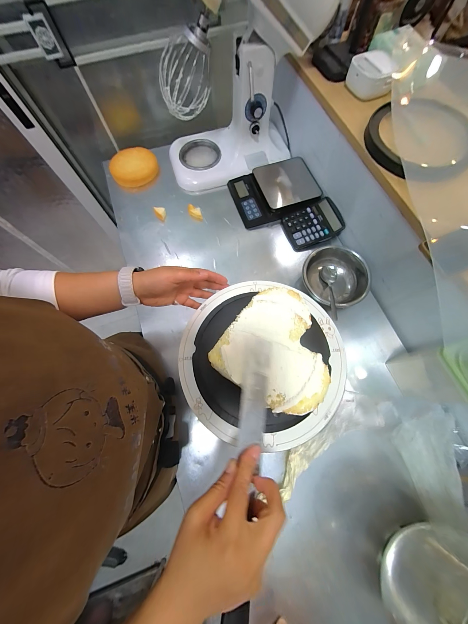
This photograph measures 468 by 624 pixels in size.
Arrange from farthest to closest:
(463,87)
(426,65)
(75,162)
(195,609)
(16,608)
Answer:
(75,162) → (463,87) → (426,65) → (195,609) → (16,608)

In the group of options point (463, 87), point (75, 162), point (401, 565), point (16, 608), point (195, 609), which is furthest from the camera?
point (75, 162)

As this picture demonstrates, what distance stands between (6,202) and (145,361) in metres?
1.019

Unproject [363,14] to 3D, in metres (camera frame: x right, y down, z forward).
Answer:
(0.296, -0.681, 0.498)

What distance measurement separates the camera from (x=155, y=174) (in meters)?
0.694

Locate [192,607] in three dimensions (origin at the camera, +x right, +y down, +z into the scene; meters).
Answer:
(-0.035, 0.247, 0.182)

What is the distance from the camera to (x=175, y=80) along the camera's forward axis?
0.502 metres

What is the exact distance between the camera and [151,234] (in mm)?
653

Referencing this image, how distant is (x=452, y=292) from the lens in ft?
1.194

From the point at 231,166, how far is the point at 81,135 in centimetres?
98.3

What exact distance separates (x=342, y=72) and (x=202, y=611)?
932 millimetres

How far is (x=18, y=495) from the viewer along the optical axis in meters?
0.135

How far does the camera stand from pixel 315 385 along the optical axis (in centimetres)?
28.7

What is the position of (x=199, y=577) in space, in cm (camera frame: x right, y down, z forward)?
(-3.0, 22.6, 18.5)

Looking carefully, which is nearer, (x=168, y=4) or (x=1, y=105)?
(x=168, y=4)

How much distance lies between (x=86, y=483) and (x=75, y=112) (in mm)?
1501

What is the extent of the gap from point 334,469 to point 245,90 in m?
1.057

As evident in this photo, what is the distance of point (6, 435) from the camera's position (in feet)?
0.464

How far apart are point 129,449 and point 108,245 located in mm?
1078

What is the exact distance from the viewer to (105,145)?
1166 millimetres

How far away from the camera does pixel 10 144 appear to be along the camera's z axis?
32.88 inches

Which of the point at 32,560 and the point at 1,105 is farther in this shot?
the point at 1,105
